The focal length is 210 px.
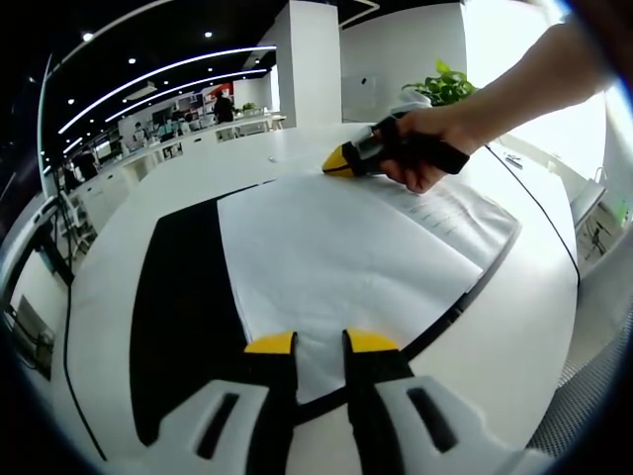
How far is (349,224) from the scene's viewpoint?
0.210m

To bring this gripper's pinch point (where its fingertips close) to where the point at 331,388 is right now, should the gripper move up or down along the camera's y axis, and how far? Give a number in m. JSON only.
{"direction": "down", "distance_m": 0.024}

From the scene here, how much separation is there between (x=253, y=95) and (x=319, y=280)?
729.0cm

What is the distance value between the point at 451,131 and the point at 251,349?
0.870 feet

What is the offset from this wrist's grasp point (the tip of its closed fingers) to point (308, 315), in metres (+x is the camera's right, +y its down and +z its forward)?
(-0.011, -0.007, 0.018)

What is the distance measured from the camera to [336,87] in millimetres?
2434

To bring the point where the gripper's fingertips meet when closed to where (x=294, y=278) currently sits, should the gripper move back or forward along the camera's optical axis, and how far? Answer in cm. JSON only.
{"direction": "forward", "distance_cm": 4.5}

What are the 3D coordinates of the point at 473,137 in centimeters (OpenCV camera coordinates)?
(17.3, -11.3, 16.5)

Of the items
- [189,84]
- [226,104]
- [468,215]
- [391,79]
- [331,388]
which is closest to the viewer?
[331,388]

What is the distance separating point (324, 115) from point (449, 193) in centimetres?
290.9

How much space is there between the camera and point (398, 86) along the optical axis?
2186 millimetres

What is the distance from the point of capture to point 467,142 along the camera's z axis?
0.173 metres

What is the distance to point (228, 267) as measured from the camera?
176 mm

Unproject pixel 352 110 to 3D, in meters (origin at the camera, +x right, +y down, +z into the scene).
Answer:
(0.590, -2.216, 3.107)

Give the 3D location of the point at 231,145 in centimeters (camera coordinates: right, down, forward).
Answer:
(-33.6, -35.6, 70.3)

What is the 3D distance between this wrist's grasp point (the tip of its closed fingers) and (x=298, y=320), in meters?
0.023

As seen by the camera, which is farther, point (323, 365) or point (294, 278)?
point (294, 278)

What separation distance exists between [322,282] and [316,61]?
307.1 cm

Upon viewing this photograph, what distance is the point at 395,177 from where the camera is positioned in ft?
0.833

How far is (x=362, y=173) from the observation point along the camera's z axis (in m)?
0.297

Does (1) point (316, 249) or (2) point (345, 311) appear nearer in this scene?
(2) point (345, 311)

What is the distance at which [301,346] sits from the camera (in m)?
0.115

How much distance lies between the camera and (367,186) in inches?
10.89

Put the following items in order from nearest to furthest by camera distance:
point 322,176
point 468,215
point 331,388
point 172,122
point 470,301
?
point 331,388 < point 470,301 < point 468,215 < point 322,176 < point 172,122

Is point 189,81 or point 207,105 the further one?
point 189,81

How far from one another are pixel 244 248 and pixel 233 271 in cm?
3.0

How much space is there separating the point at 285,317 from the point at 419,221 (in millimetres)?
165
